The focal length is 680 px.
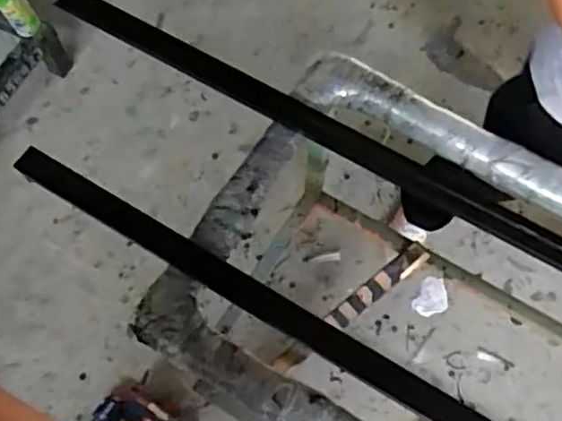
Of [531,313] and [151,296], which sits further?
[531,313]

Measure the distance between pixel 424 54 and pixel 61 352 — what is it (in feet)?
4.401

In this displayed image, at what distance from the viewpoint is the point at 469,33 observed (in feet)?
7.099

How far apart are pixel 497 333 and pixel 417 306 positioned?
0.694 feet

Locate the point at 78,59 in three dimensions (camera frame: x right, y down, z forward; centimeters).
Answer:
(-57.5, -42.9, 194.7)

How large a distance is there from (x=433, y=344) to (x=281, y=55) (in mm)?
967

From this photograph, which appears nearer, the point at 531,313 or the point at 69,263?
the point at 531,313

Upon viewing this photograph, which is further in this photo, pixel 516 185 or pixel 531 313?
pixel 531 313

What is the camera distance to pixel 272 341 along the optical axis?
4.969 feet

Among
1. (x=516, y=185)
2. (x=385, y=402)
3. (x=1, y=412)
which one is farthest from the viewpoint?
(x=385, y=402)

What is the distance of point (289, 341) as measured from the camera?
1515mm

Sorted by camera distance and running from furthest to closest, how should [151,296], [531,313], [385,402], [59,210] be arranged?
[59,210] > [385,402] > [531,313] > [151,296]

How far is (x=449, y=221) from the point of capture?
177.0 cm

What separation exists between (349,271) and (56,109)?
0.919 meters

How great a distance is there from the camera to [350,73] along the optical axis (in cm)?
107.0

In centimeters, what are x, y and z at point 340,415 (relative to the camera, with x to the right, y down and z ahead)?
(7.5, 26.1, 86.3)

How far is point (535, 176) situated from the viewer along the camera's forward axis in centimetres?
100.2

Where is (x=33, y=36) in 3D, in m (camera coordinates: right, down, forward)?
(-0.617, -0.435, 1.711)

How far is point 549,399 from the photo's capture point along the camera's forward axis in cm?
168.4

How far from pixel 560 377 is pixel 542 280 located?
0.824 ft

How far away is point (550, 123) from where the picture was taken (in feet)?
3.333

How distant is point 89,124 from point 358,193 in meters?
0.769

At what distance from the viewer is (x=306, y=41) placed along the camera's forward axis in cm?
214.4
